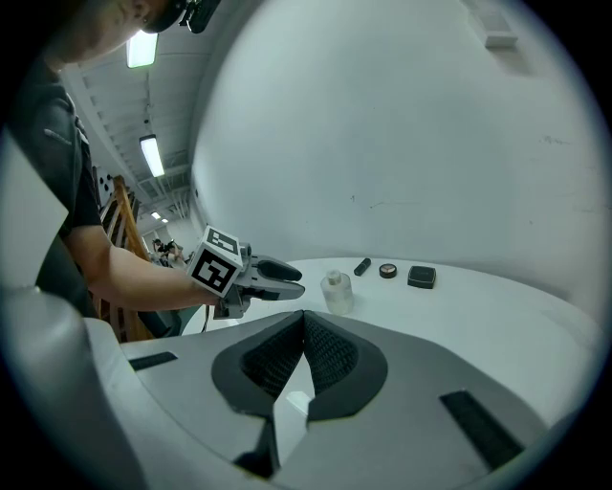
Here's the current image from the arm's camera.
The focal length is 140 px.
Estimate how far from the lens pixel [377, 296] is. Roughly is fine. ~13 inches.
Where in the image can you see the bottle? [336, 290]
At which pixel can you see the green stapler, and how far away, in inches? Not found.
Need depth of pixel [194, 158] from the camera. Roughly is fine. ~65 inches.
